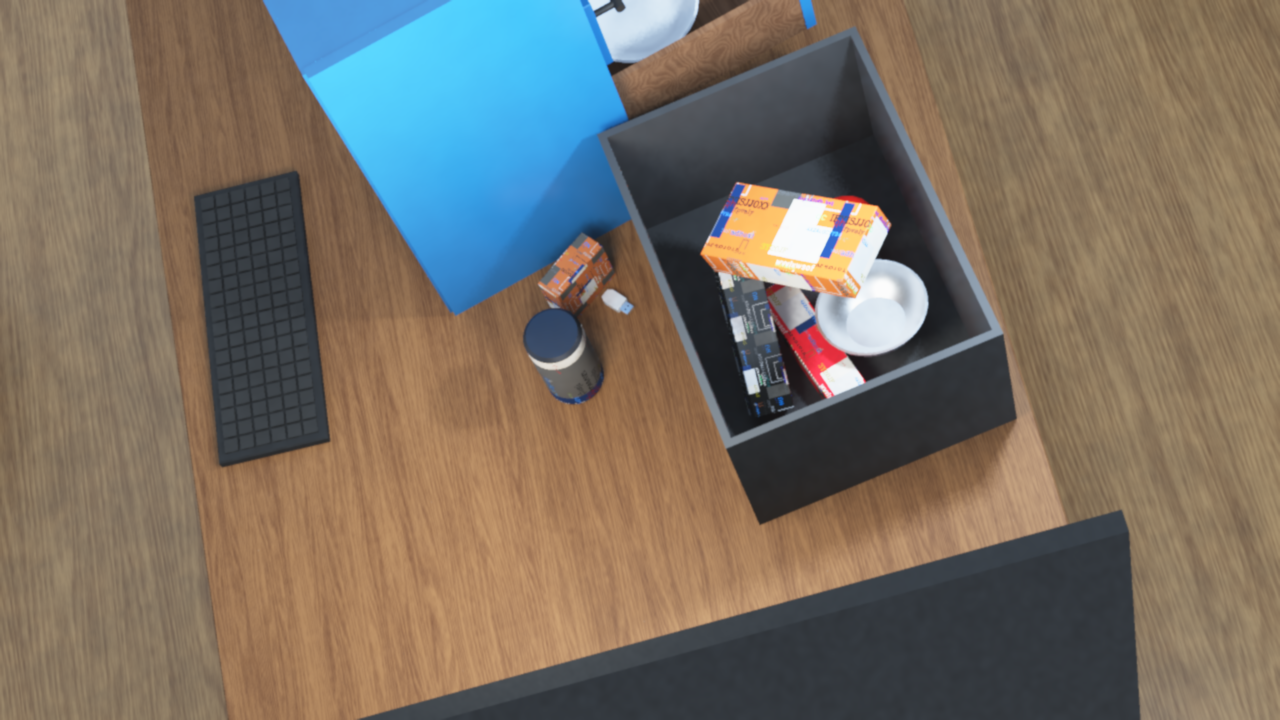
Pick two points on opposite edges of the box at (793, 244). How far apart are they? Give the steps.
Real span ≈ 10.0 cm
Edges: (786, 284), (804, 194)
Span in pixels = √((804 − 786)² + (284 − 194)²) = 92 px
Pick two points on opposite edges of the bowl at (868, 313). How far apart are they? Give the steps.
Real span ≈ 12.2 cm
Edges: (826, 339), (922, 282)
Span in pixels = √((922 − 826)² + (339 − 282)²) = 112 px
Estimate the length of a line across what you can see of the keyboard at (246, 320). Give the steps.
Real span ≈ 13.0 cm
Edges: (206, 325), (314, 312)
Span in pixels = √((314 − 206)² + (325 − 312)²) = 109 px
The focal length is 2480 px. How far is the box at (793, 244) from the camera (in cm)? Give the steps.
Depth = focal length × real span ÷ span in pixels = 2480 × 10.0 ÷ 92 = 269.6 cm
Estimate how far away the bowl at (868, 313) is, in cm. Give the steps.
Depth = focal length × real span ÷ span in pixels = 2480 × 12.2 ÷ 112 = 270.1 cm
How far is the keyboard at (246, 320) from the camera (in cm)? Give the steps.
Depth = focal length × real span ÷ span in pixels = 2480 × 13.0 ÷ 109 = 295.8 cm
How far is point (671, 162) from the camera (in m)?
2.744
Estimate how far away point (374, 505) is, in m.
2.777
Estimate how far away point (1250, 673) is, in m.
3.461
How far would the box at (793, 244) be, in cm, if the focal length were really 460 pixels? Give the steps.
Depth = focal length × real span ÷ span in pixels = 460 × 10.0 ÷ 92 = 50.0 cm
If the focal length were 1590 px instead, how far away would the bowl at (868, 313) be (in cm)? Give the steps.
Depth = focal length × real span ÷ span in pixels = 1590 × 12.2 ÷ 112 = 173.2 cm
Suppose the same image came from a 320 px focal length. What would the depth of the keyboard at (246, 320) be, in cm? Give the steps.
Depth = focal length × real span ÷ span in pixels = 320 × 13.0 ÷ 109 = 38.2 cm
